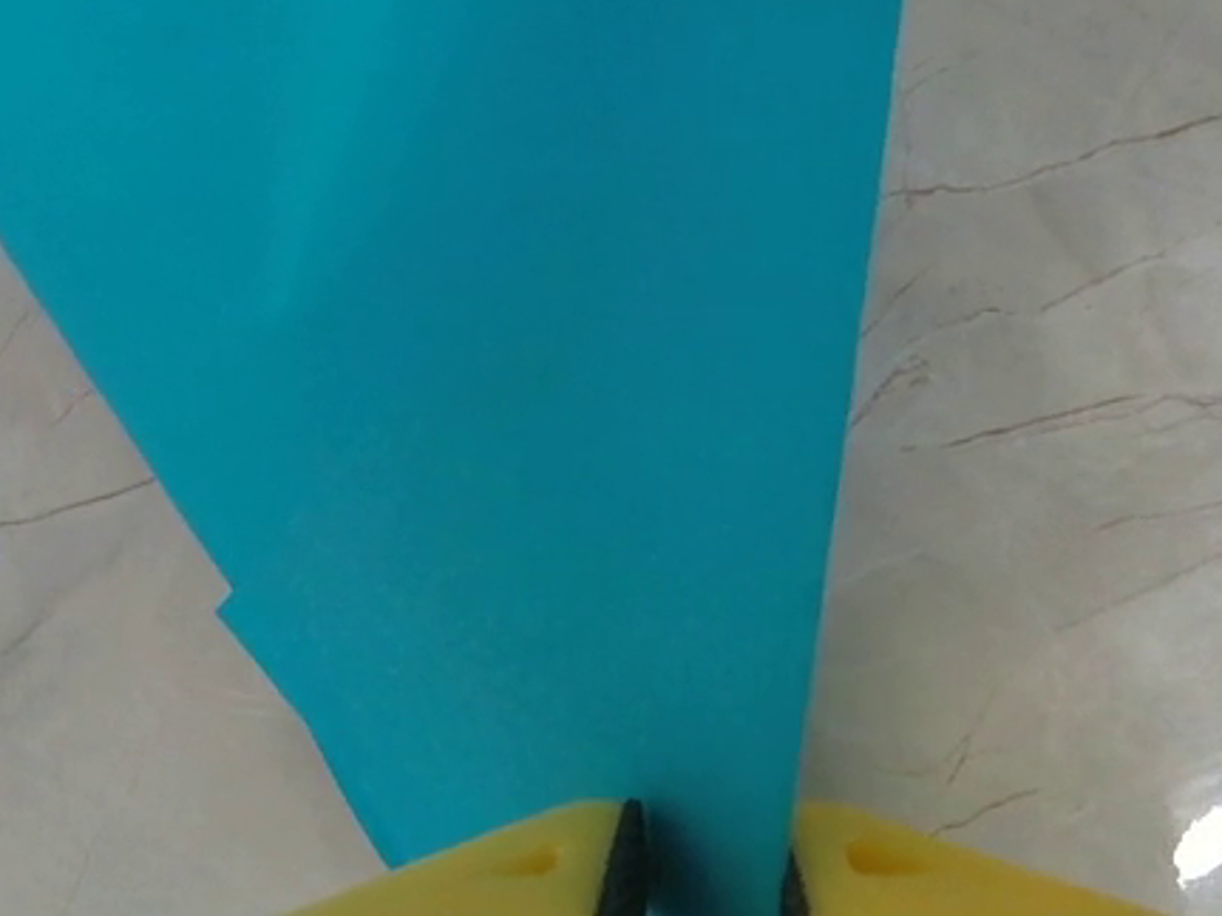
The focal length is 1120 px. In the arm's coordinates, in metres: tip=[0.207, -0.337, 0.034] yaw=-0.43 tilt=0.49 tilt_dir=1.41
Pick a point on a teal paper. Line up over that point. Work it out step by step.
Teal paper: at (409, 109)
Going straight down, the gripper lands at: (714, 825)
Error right in the picture ≈ -0.031 m
Error up in the picture ≈ 0.069 m
Picture right, in the arm's axes = (cos(yaw), sin(yaw)) = (cos(-0.43), sin(-0.43)) = (0.909, -0.417)
Picture up, in the arm's axes = (-sin(yaw), cos(yaw)) = (0.417, 0.909)
Move = error right * picture right + error up * picture up = -0.031 * (0.909, -0.417) + 0.069 * (0.417, 0.909) = (0.001, 0.076) m
Target = tip + move = (0.207, -0.337) + (0.001, 0.076) = (0.208, -0.261) m
Length of the move = sqrt(0.001^2 + 0.076^2) = 0.076 m
Lined up already (within 0.02 m)? 0.076 >= 0.02, so no
